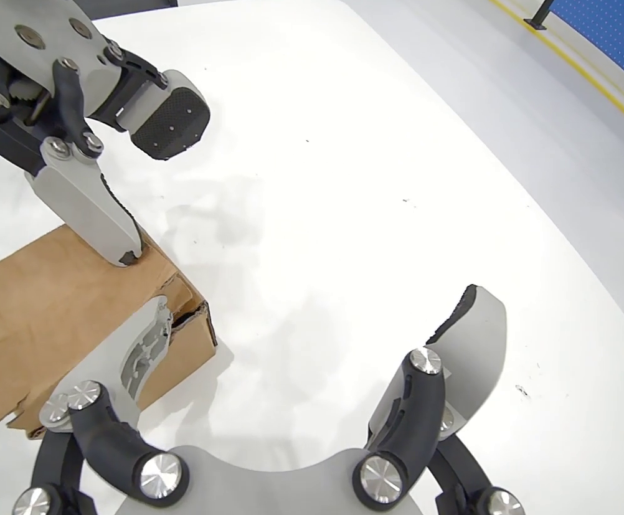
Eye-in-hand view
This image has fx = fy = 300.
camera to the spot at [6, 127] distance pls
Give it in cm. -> Around 10.1 centimetres.
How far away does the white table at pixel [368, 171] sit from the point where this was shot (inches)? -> The white table at pixel [368, 171] sits about 11.9 inches away.
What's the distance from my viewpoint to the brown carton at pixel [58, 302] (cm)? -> 10.8 centimetres from the camera.
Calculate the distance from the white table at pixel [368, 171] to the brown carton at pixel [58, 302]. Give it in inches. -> Somewhere around 10.4 inches.
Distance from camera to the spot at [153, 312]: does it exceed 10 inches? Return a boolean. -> False
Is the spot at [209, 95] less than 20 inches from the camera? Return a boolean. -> True
